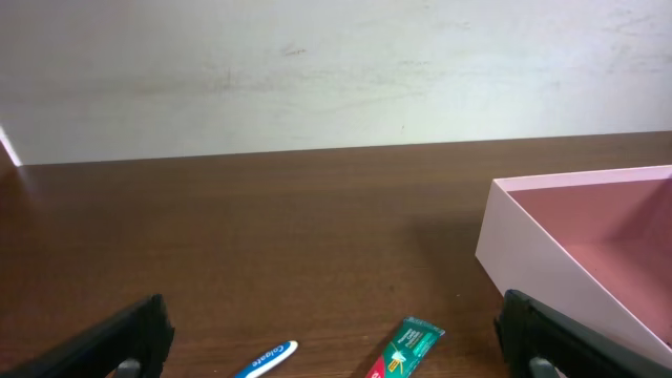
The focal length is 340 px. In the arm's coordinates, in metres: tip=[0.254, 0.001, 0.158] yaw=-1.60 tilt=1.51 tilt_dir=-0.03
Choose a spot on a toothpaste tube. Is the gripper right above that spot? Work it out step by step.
Toothpaste tube: pixel (404, 350)
Going straight down, the gripper lands: below the picture
Error right in the picture ≈ 0.047 m
Error up in the picture ≈ 0.096 m
Picture right, in the arm's axes = (cos(yaw), sin(yaw)) = (cos(-1.60), sin(-1.60)) = (-0.029, -1.000)
Picture up, in the arm's axes = (-sin(yaw), cos(yaw)) = (1.000, -0.029)
Move = error right · picture right + error up · picture up = 0.047 · (-0.029, -1.000) + 0.096 · (1.000, -0.029) = (0.095, -0.050) m
Goal = tip + move = (0.254, 0.001) + (0.095, -0.050) = (0.349, -0.049) m
Distance to move = √(0.095² + (-0.050)²) = 0.107 m
Lined up (within 0.02 m)? 0.107 ≥ 0.02, so no
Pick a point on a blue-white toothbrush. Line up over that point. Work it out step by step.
Blue-white toothbrush: pixel (267, 360)
Going straight down, the gripper lands: below the picture
Error right in the picture ≈ -0.057 m
Error up in the picture ≈ 0.092 m
Picture right, in the arm's axes = (cos(yaw), sin(yaw)) = (cos(-1.60), sin(-1.60)) = (-0.029, -1.000)
Picture up, in the arm's axes = (-sin(yaw), cos(yaw)) = (1.000, -0.029)
Move = error right · picture right + error up · picture up = -0.057 · (-0.029, -1.000) + 0.092 · (1.000, -0.029) = (0.094, 0.054) m
Goal = tip + move = (0.254, 0.001) + (0.094, 0.054) = (0.348, 0.055) m
Distance to move = √(0.094² + 0.054²) = 0.108 m
Lined up to begin with (within 0.02 m)? 0.108 ≥ 0.02, so no
